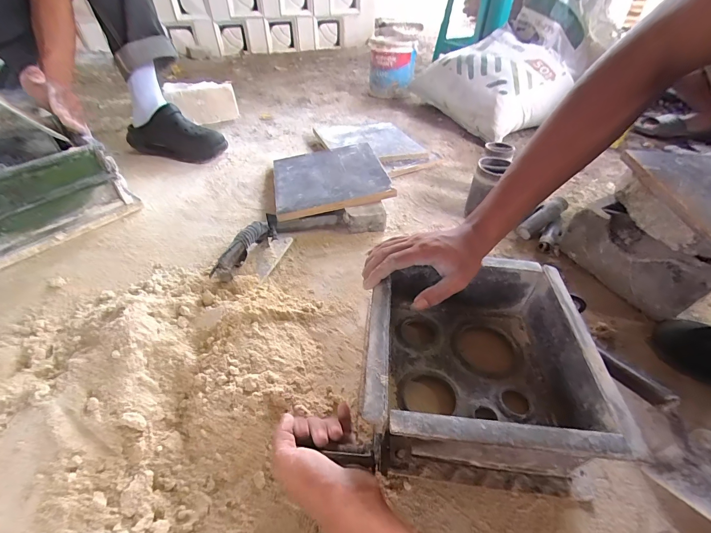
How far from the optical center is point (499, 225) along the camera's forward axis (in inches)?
15.94

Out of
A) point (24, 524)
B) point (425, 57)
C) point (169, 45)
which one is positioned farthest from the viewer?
point (425, 57)

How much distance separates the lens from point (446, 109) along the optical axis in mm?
1066

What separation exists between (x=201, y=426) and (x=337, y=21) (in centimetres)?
231.0

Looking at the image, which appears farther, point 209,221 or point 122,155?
point 122,155

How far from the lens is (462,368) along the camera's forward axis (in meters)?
0.44

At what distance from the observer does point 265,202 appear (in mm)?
710

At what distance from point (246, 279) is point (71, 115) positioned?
0.41 meters

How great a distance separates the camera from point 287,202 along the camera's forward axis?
63.1 cm

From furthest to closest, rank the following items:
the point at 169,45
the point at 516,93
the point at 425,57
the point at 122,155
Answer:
the point at 425,57, the point at 516,93, the point at 122,155, the point at 169,45

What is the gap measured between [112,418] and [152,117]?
0.70m

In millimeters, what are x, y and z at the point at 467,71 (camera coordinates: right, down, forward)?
(338, -588, 1010)

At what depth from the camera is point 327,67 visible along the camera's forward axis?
5.243 feet

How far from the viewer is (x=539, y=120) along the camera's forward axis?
1.03 metres

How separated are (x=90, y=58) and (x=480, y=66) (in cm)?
173.8

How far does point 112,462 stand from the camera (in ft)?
1.05

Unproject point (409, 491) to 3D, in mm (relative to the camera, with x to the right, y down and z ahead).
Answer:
(55, 230, 342)

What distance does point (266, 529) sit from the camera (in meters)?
0.32

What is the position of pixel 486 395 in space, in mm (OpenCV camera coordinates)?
(157, 155, 402)

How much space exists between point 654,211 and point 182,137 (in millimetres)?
902

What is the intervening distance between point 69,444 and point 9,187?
0.42 m

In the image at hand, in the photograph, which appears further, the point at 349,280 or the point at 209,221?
the point at 209,221

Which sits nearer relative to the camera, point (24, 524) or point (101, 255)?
point (24, 524)
